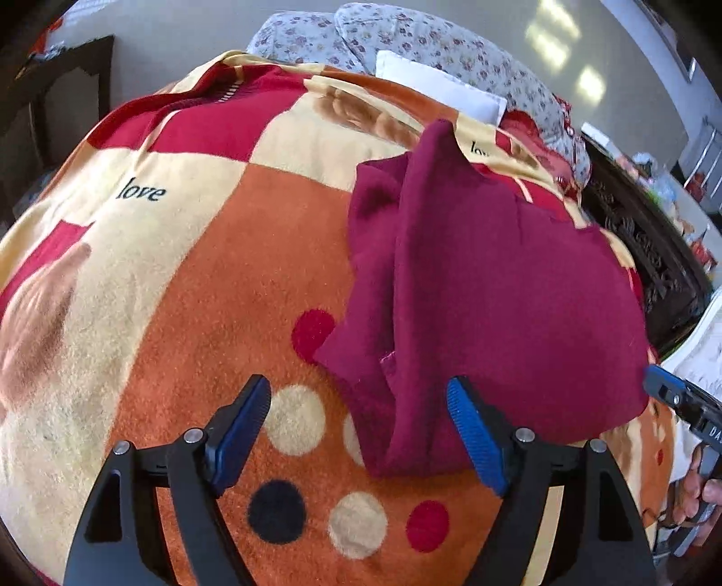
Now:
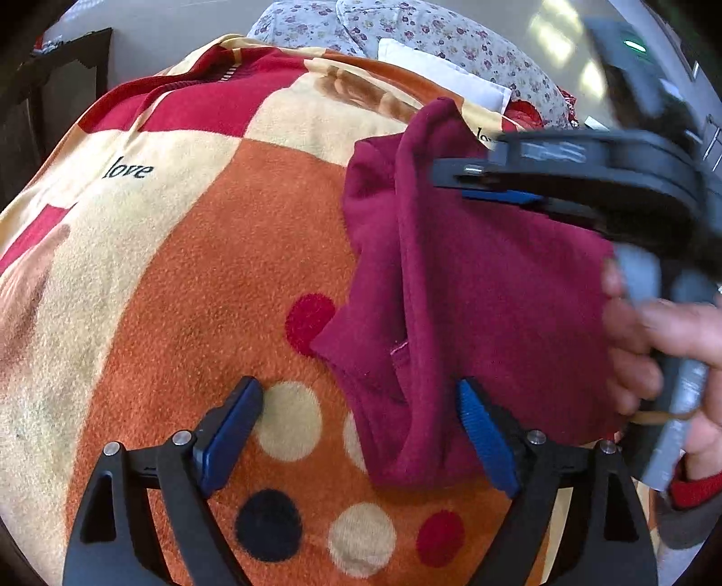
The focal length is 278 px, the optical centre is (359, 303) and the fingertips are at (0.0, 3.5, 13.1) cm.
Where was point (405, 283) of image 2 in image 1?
[394, 300]
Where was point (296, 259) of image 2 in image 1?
[300, 279]
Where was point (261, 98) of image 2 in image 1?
[264, 122]
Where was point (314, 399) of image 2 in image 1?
[318, 400]
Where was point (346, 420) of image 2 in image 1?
[346, 420]
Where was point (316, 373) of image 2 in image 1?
[319, 378]
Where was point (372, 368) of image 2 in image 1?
[366, 374]
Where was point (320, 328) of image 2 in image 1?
[322, 340]
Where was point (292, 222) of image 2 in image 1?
[296, 244]
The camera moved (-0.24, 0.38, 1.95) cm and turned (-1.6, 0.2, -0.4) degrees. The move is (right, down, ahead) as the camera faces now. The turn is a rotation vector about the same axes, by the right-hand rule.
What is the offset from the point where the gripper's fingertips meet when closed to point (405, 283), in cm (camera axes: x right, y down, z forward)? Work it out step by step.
Match in image 1: (394, 300)
Lens distortion: small
Without the rotation = (394, 300) rotated by (1.6, -0.2, 0.4) degrees = (393, 292)
Parallax in x = 393 − 405 = -12 px
Pixels from centre = 393 − 359 = 34 px
Depth = (focal length × move right − pixels from centre × move ahead) ÷ parallax = (278 × (-0.24) − 34 × 1.95) ÷ (-12) = (-66.72 − 66.3) ÷ (-12) = -133.02 ÷ (-12) = 11.1 cm
Right of the camera = (x − centre x) × depth ÷ focal length = (405 − 359) × 11.1 ÷ 278 = 1.8 cm
Down from the camera = (y − centre y) × depth ÷ focal length = (283 − 303) × 11.1 ÷ 278 = -0.8 cm
From the fingertips = (right, down, depth) − fingertips = (1.8, -0.8, 11.1) − (0.0, 3.5, 13.1) = (1.8, -4.3, -2.0) cm
If I closed now, would that point be between the fingertips? no
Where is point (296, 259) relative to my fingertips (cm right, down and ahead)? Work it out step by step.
Match in image 1: (300, 279)
Lens distortion: small
Without the rotation = (300, 279) rotated by (1.6, -0.2, 0.4) degrees = (299, 271)
Parallax in y = 271 − 259 = 12 px
Pixels from centre = 271 − 303 = -32 px
Depth = (focal length × move down − pixels from centre × move ahead) ÷ parallax = (278 × 0.38 − (-32) × 1.95) ÷ 12 = (105.64 − (-62.4)) ÷ 12 = 168.04 ÷ 12 = 14.0 cm
Right of the camera ≈ -3.3 cm
Down from the camera ≈ -2.3 cm
From the fingertips = (right, down, depth) − fingertips = (-3.3, -2.3, 14.0) − (0.0, 3.5, 13.1) = (-3.3, -5.8, 0.9) cm
If I closed now, would that point be between the fingertips? no
